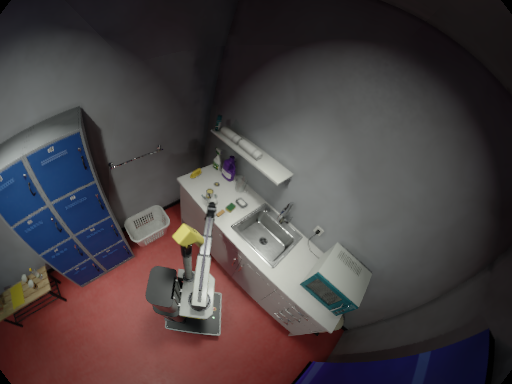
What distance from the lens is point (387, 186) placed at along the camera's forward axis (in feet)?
3.608

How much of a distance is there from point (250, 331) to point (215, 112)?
2.581 metres

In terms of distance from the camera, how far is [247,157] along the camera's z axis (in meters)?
1.603

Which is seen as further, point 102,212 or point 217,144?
point 217,144

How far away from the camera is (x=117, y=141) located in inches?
54.05

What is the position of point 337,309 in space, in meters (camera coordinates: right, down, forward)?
(0.667, 0.961, 1.227)

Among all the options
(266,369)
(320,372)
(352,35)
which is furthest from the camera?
(266,369)

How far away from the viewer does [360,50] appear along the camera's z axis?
83.5 cm

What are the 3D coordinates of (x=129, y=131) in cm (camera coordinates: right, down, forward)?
(-118.3, -56.6, 141.6)

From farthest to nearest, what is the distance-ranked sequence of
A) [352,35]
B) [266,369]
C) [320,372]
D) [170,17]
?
[266,369] > [320,372] > [170,17] > [352,35]

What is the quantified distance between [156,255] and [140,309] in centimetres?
74.1

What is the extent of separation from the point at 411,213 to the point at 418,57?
3.459 feet

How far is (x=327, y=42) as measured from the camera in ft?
3.098

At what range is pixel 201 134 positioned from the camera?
2192 millimetres

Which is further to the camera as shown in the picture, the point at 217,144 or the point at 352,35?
the point at 217,144

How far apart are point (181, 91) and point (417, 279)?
9.239ft

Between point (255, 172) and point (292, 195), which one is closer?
point (292, 195)

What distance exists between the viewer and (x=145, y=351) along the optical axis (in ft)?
4.057

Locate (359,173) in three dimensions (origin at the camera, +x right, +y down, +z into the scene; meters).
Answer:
(0.753, -0.135, 1.220)

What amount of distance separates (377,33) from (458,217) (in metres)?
1.337

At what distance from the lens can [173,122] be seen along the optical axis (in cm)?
175.6

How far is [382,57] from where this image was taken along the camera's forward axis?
0.766 metres

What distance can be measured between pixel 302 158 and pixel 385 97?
825 mm
